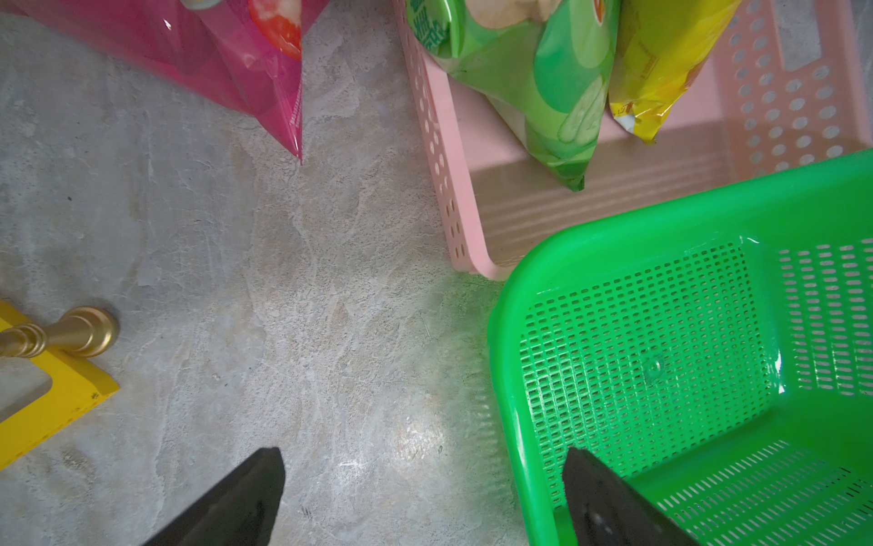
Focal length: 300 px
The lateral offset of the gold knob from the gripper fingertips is 207 millimeters left.
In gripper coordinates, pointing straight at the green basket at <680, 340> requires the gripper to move down.
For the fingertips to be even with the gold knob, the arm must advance 88 millimeters.
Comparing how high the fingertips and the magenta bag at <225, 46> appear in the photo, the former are lower.
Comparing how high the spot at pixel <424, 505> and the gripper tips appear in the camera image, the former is lower.
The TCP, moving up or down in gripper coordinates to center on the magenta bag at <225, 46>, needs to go 115 millimeters up.
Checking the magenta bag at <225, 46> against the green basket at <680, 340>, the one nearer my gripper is the magenta bag.
